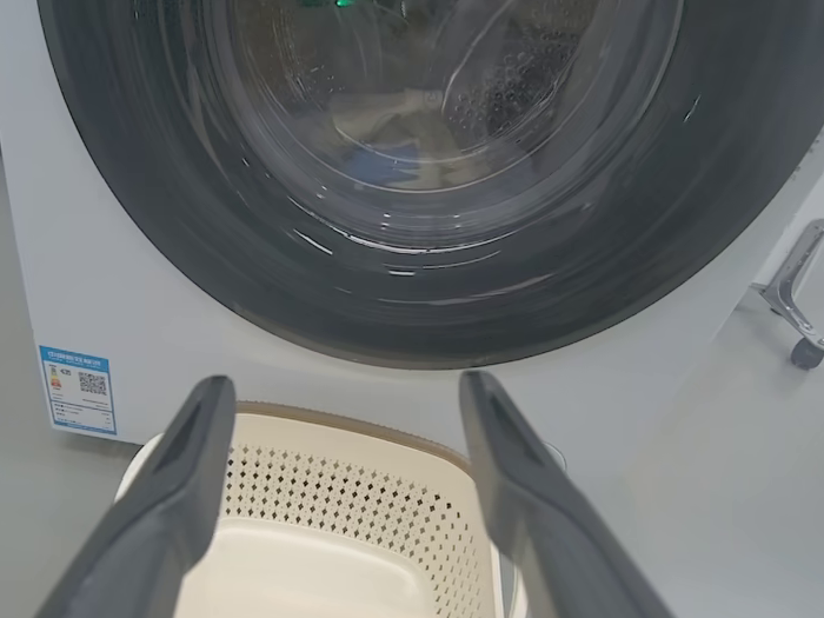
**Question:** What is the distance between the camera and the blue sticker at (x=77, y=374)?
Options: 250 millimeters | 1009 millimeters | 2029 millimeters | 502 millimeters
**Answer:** 502 millimeters

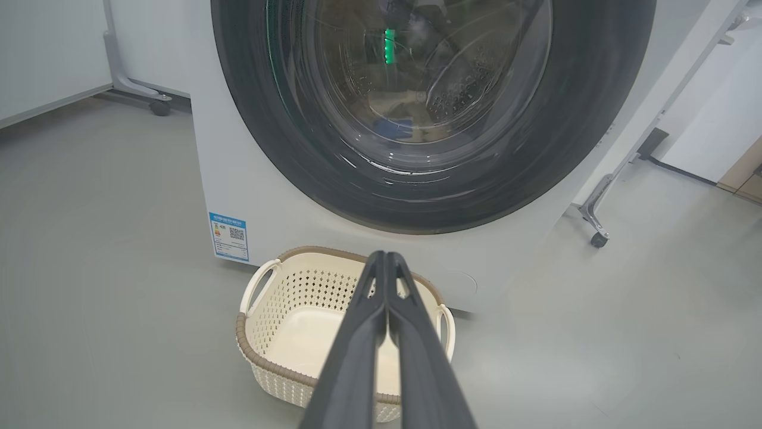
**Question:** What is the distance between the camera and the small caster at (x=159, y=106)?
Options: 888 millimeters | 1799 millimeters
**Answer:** 888 millimeters

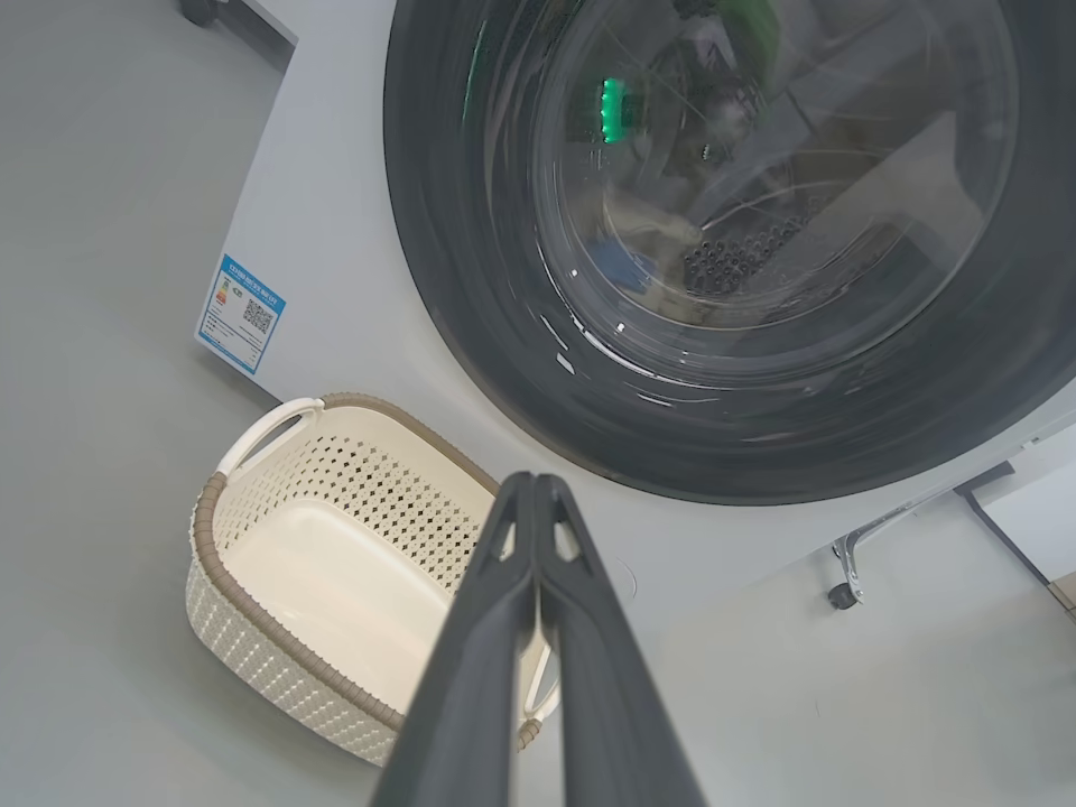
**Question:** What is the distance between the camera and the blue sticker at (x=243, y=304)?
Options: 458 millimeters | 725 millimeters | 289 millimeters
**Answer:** 458 millimeters

